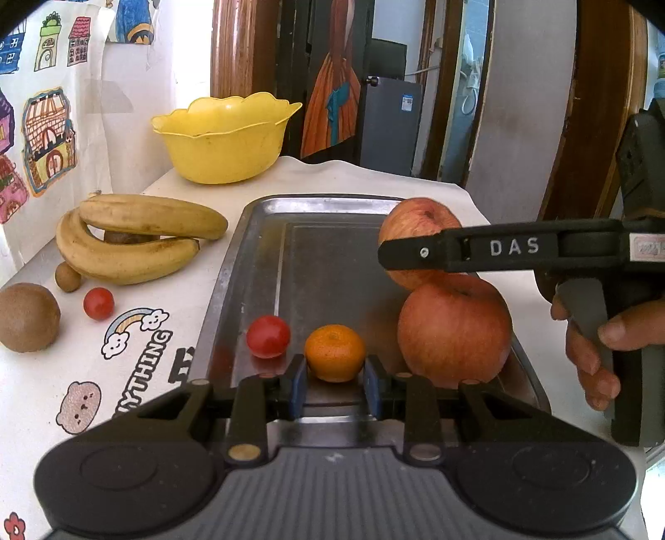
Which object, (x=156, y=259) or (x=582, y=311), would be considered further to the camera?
(x=156, y=259)

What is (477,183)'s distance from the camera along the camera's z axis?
1387 millimetres

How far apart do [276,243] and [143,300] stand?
0.131m

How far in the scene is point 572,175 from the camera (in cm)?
63.7

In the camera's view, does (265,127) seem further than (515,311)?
Yes

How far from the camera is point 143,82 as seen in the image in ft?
1.028

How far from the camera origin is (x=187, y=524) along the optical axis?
0.119 feet

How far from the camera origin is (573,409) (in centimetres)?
15.4

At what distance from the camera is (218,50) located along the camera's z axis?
14.91 inches

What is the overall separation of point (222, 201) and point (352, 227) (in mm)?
168

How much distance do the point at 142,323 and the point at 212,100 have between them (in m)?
0.424

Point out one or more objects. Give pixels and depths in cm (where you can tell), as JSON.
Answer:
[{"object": "small brown fruit", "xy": [67, 276]}, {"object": "held apple", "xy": [416, 224], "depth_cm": 18.2}, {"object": "kiwi", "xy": [27, 318]}, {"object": "tray", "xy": [258, 249], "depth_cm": 26.9}, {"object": "cherry tomato", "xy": [268, 337], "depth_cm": 16.8}]

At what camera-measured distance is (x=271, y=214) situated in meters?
0.324

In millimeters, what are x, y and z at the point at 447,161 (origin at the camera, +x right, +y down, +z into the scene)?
(867, -985, 2135)

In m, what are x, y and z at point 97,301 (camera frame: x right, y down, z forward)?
(-0.173, 0.009, 0.175)

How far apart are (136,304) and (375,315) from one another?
181 millimetres

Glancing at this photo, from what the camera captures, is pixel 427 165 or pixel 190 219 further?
pixel 427 165

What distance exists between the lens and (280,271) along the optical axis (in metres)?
0.248
